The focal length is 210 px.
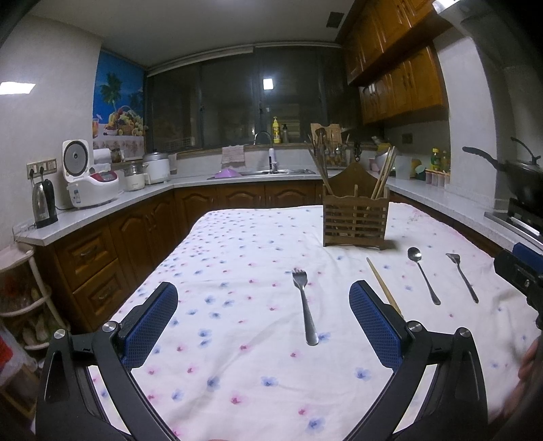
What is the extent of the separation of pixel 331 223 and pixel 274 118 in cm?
172.2

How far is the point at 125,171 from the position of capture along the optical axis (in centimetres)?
133.7

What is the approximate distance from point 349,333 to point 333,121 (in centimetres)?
212.1

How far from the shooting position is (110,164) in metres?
1.41

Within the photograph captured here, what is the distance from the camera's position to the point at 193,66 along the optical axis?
1.82 metres

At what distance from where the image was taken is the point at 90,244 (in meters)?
0.72

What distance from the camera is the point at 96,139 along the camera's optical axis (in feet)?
4.28

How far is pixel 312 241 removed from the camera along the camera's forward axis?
487 mm

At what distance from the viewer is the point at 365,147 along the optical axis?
176.2cm

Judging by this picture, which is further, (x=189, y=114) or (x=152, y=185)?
(x=189, y=114)

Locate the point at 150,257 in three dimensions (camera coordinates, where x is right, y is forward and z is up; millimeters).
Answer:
(-721, 1221, -223)

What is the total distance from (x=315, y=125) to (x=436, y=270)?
169.7 centimetres

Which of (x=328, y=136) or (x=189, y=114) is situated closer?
(x=328, y=136)

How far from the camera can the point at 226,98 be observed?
193.8 centimetres

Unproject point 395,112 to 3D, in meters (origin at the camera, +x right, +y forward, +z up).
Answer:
(0.970, 1.130, 0.800)

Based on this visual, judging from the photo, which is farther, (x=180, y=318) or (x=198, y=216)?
(x=198, y=216)

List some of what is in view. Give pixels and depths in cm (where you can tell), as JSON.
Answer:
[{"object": "floral tablecloth", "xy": [238, 258], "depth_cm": 42.6}, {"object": "fork", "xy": [304, 305], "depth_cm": 27.5}, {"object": "sink", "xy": [268, 172]}, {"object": "kettle", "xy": [43, 204]}, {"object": "spoon", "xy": [414, 255], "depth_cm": 34.9}, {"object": "wooden slatted utensil holder", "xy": [355, 221], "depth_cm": 41.8}]

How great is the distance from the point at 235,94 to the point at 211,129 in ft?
1.52
